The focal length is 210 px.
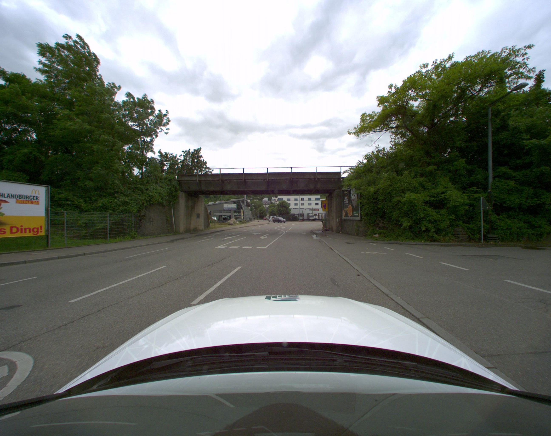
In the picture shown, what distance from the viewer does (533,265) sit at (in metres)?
5.96

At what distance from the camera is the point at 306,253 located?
924 cm

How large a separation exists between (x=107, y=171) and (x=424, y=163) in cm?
2381

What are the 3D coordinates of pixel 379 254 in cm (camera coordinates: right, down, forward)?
(408, 152, 839)

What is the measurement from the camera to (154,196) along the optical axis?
1810 cm

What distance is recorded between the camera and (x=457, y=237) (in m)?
11.6

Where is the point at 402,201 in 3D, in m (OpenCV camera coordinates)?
(7.65, -0.92, 12.83)

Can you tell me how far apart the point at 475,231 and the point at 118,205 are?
24.5 meters

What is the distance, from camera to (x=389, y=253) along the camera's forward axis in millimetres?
8647

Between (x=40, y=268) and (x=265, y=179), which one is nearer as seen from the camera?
(x=40, y=268)

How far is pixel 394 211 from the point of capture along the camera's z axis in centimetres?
1340

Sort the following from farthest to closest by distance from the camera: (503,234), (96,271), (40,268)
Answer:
(503,234) > (40,268) > (96,271)

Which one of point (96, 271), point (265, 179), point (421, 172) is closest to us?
point (96, 271)

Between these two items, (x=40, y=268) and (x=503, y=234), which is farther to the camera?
(x=503, y=234)

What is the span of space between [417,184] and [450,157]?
9.91 ft

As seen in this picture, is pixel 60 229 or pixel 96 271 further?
pixel 60 229

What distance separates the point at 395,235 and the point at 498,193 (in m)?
6.11

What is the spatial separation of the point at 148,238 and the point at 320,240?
14.2 meters

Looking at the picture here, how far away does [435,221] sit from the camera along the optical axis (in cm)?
1216

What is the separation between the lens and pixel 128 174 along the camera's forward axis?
17846mm

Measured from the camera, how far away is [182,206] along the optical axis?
2190cm

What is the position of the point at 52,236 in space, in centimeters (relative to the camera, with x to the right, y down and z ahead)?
(-1477, 126, 1343)

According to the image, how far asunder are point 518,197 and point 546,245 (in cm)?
277
